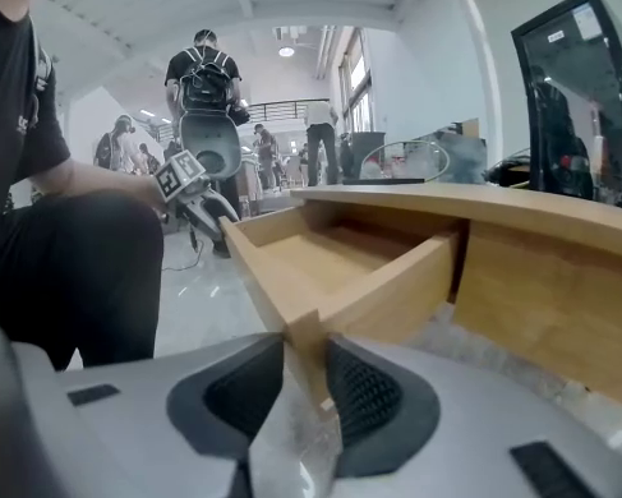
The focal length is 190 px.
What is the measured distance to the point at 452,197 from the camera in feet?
0.453

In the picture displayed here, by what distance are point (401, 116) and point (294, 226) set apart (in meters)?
2.972

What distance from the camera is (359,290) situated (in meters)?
0.116

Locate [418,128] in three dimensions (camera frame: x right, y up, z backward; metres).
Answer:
(1.366, 1.498, -1.988)

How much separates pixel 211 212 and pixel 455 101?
2.261m

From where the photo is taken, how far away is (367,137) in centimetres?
239.7

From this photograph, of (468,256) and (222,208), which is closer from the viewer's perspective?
(468,256)

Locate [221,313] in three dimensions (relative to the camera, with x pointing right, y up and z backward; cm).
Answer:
(-38.6, -28.5, -77.3)

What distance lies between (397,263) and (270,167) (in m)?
4.308

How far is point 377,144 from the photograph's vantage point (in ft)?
7.954

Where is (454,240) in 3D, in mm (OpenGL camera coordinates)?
(124, 6, -146)

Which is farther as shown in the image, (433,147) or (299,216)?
(433,147)

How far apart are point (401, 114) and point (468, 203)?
3.079m

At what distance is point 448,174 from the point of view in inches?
45.92

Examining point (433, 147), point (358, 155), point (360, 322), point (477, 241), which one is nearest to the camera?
point (360, 322)

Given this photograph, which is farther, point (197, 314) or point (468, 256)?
point (197, 314)

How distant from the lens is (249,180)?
2.016 meters

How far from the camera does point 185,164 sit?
32.5 centimetres

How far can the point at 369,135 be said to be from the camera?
2395 mm

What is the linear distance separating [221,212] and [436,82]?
8.229ft

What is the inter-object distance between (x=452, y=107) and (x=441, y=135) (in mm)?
777

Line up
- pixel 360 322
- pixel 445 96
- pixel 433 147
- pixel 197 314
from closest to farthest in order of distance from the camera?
1. pixel 360 322
2. pixel 197 314
3. pixel 433 147
4. pixel 445 96

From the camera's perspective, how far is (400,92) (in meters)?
2.128
